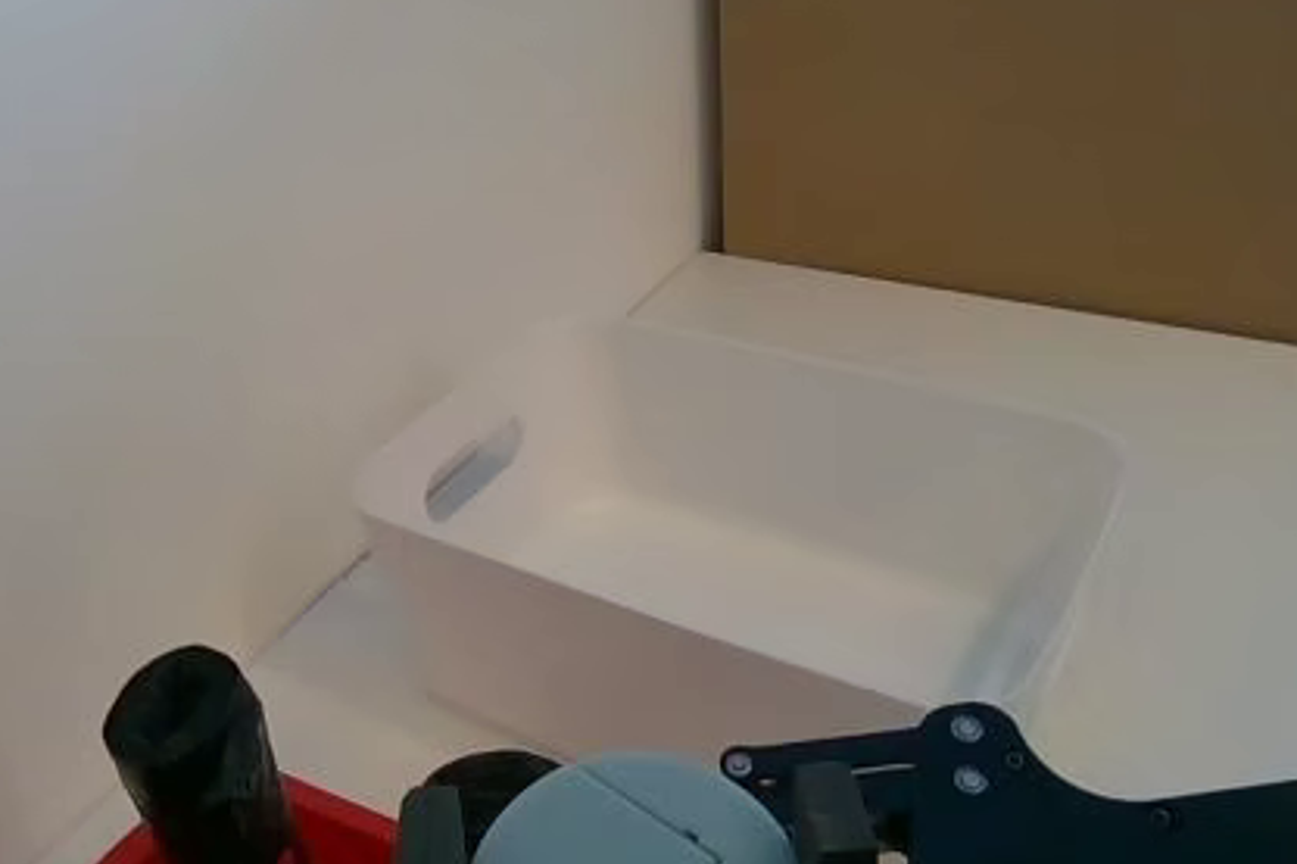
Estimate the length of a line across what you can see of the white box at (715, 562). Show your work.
Actual size ≈ 32.1 cm
Edge pixels: (359, 483), (1059, 639)
Apparent size = √((1059 - 359)² + (639 - 483)²) = 717 px
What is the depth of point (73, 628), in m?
0.523
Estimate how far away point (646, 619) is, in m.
0.455
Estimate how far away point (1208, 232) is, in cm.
80.1
